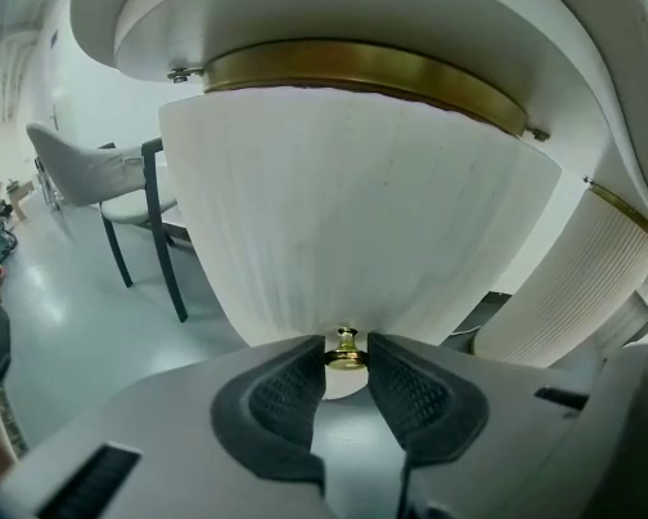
brass knob (x, y): <346, 359>
